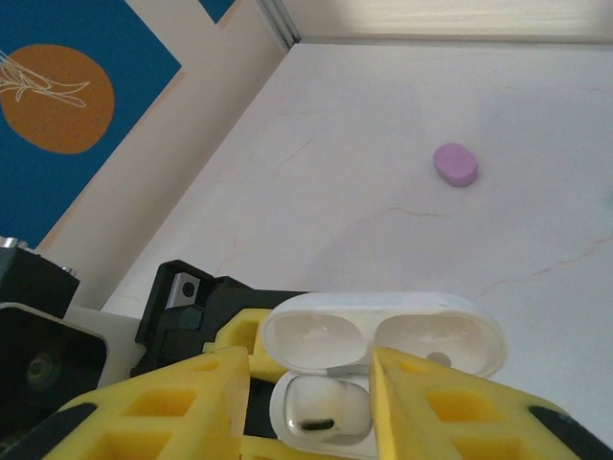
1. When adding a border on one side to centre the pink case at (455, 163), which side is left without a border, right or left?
left
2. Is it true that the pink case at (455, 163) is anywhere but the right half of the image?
no
